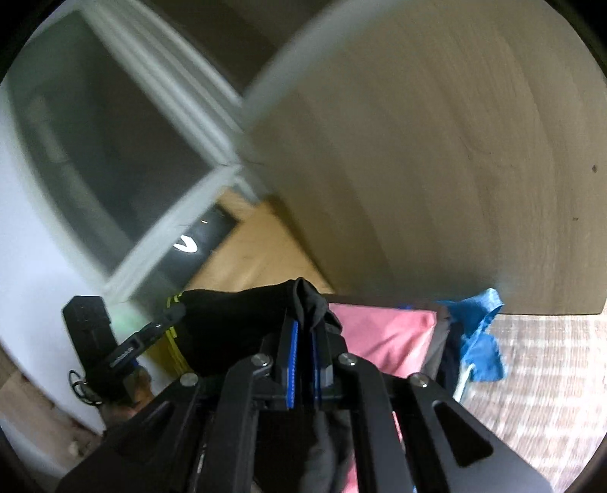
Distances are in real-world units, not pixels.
The vector from the point at [175, 118] to the point at [270, 377] has a length of 62.7 cm.
Along the camera's viewing axis, the point at [159, 372] is 35.8 cm out.
The distance from the camera to the point at [128, 295] comes out to 37.5 cm.
Taking depth into account, the point at [128, 295] and the point at [358, 399] are 49.2 cm apart.
Of the point at [129, 259] and the point at [175, 118], the shallower in depth is the point at [129, 259].
The actual distance between the point at [159, 372] and the point at [283, 203] is close to 44.2 cm.
Measured from the camera, the point at [358, 399] is 5.9 cm away.
The estimated depth of the point at [270, 377] from the camera is 7.2 cm.
